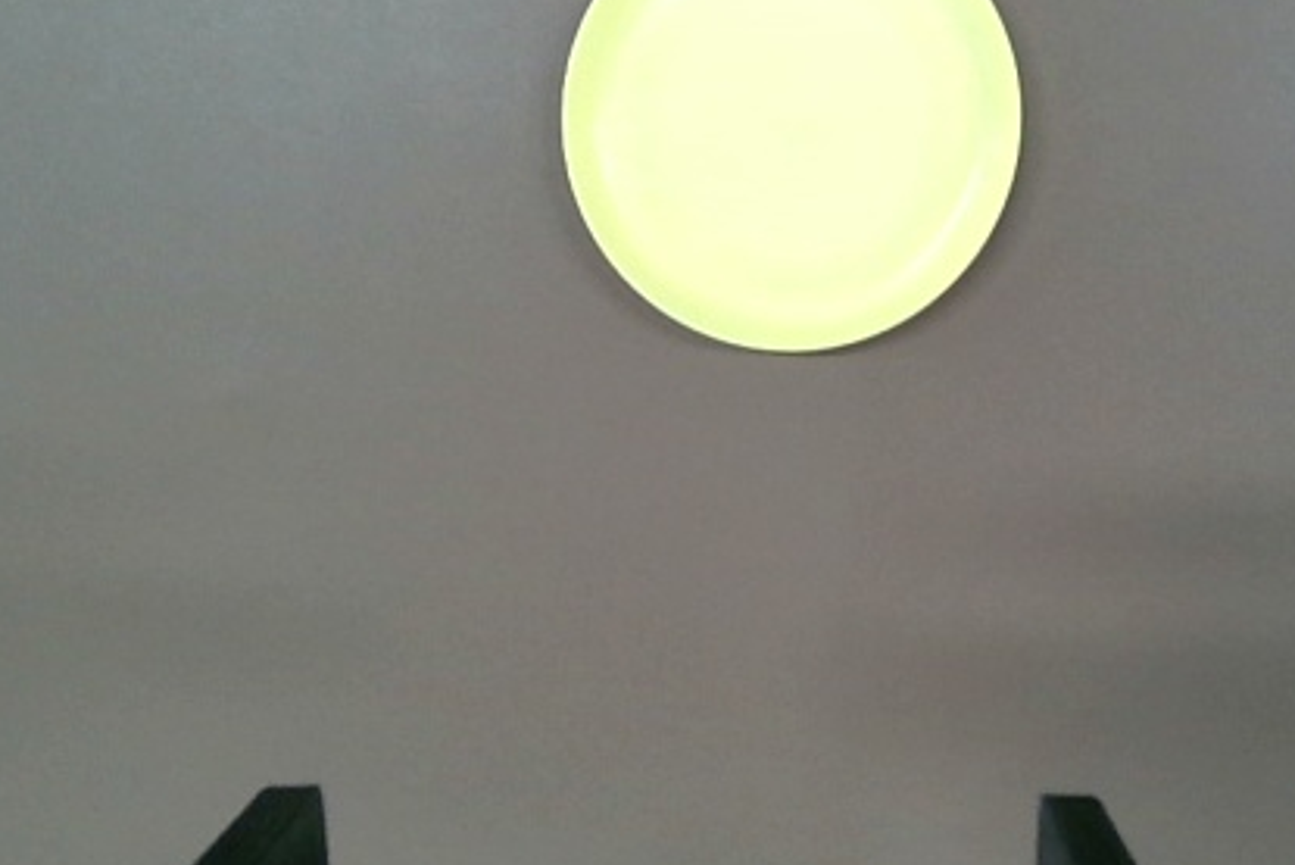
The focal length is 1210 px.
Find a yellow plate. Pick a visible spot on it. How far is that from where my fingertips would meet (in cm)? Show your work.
Where the fingertips would meet: pixel (696, 825), depth ≈ 16.4 cm
Yellow plate: pixel (791, 70), depth ≈ 49.2 cm
Ahead = object depth - fingertip depth = 49.2 - 16.4 = 32.8 cm
Right of the fingertips ≈ 1.7 cm
Down from the fingertips ≈ -18.8 cm
Distance = √(ahead² + right² + down²) = √(32.8² + 1.7² + (-18.8)²) = 37.8 cm
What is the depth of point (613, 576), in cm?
53.2
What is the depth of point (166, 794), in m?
0.556
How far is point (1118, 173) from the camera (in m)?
0.498
